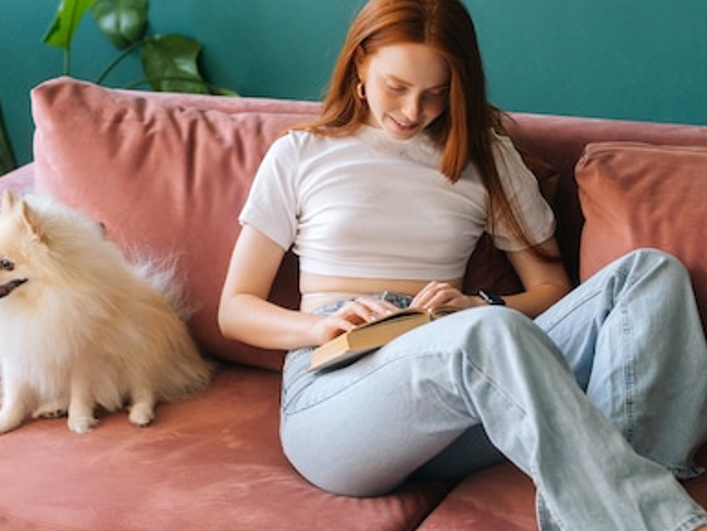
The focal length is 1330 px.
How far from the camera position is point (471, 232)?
2.15 m

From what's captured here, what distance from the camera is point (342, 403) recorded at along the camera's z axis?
73.2 inches

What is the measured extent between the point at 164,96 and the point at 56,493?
0.93m

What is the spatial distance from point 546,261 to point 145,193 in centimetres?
71

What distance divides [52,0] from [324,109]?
157 cm

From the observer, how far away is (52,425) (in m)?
2.18

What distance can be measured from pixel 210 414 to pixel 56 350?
27cm

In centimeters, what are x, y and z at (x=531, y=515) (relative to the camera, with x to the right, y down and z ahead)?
(24, 34, 181)

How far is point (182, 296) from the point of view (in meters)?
2.31

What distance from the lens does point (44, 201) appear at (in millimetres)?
2218

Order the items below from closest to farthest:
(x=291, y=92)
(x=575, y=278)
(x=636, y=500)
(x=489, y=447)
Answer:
1. (x=636, y=500)
2. (x=489, y=447)
3. (x=575, y=278)
4. (x=291, y=92)

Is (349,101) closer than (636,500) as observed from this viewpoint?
No

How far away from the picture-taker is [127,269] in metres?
2.24

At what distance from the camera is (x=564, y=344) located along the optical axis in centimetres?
194

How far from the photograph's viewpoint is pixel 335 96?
7.14 ft

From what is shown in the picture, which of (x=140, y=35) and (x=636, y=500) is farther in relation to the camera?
(x=140, y=35)

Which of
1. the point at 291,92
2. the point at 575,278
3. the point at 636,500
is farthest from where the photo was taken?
the point at 291,92

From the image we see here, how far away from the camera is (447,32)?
2.01 meters

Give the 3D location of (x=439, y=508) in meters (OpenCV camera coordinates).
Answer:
(0.12, 0.34, 1.86)

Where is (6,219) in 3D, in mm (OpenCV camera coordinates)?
(-550, -72, 2153)

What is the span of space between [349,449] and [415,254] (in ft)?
1.32

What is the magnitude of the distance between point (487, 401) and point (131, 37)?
2.03 m
